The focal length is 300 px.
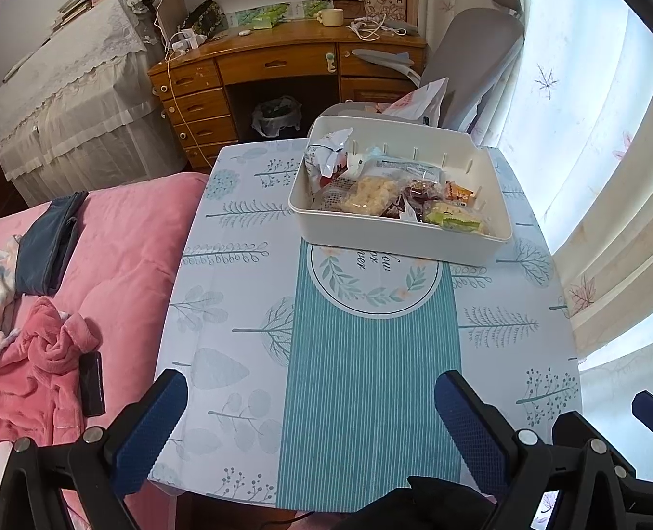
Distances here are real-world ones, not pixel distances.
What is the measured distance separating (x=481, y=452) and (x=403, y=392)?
0.981 feet

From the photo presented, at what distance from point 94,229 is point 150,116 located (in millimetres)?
794

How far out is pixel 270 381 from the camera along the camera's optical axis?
14.17 inches

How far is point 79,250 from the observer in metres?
0.681

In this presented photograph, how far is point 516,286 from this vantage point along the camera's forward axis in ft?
1.357

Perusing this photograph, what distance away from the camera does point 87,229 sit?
72.0cm

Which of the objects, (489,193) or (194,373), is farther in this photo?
(489,193)

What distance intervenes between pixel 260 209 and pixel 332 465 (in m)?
0.422

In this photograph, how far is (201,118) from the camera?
1.210 m

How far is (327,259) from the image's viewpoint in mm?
452

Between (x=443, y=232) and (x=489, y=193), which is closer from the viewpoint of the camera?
(x=443, y=232)

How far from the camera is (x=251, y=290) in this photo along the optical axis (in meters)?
0.430

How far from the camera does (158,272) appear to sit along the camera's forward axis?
623mm

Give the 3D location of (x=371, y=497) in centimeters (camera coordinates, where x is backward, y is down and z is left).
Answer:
(-27.6, 27.9, -6.0)

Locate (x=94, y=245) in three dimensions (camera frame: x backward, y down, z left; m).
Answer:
(-0.682, -0.073, 0.684)

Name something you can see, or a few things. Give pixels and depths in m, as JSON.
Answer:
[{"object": "snack packets", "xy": [399, 193], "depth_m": 0.420}, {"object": "tree-print clothed table", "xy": [232, 270], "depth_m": 0.450}, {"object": "white bin", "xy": [386, 237], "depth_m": 0.410}]

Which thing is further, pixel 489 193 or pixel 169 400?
pixel 489 193

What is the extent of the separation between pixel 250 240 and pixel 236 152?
0.261 metres
